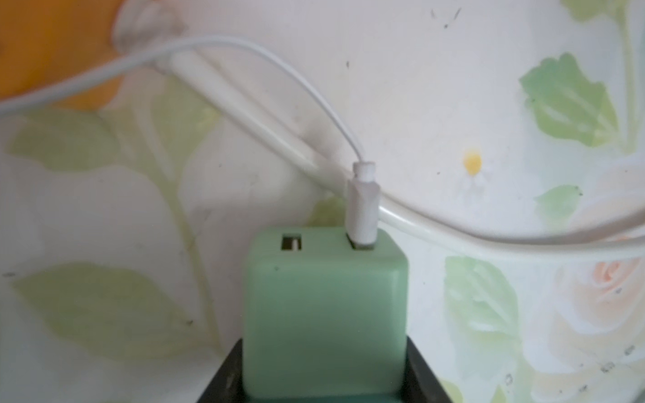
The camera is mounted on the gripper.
**Question:** Camera-wise, the spot at pixel x=528, y=31 or the spot at pixel x=363, y=362, which is closer?
**Answer:** spot at pixel x=363, y=362

**Question:** How long would a straight line from the spot at pixel x=171, y=340 to the spot at pixel x=550, y=228 be, in m? Leave out the unit.
**Answer:** 0.146

**Question:** Which of the spot at pixel x=171, y=340 and the spot at pixel x=550, y=228 is the camera farther from?
**Answer:** spot at pixel x=550, y=228

**Question:** What depth does the camera see the spot at pixel x=433, y=138 at, in m? Leave out the unit.
**Answer:** 0.103

**Question:** What's the depth to the spot at pixel x=231, y=198, in m? Leave out the unit.
**Answer:** 0.091

**Question:** How far is the spot at pixel x=419, y=308 from me, looking through this camera, in m? Leave out the unit.
**Answer:** 0.118

